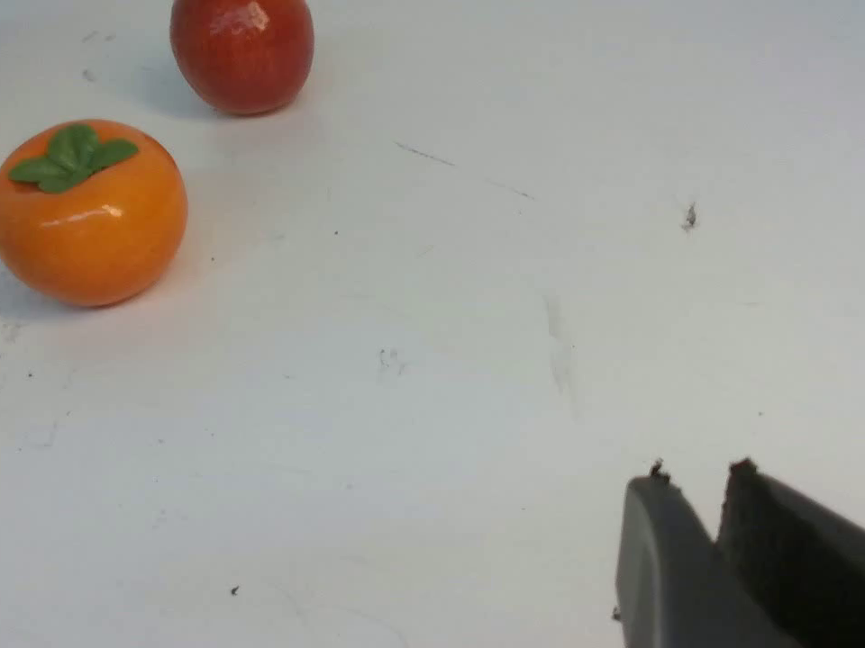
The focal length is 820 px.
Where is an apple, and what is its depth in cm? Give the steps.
Location: (239, 39)
Opposite edges: (175, 57), (312, 57)
Size in the image = 312 − 175 = 137 px
Actual size ≈ 7.3 cm
Depth = focal length × actual size ÷ size in the image = 820 × 7.3 ÷ 137 = 43.7 cm
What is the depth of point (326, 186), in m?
0.407
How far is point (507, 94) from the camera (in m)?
0.455
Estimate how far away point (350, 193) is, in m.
0.401
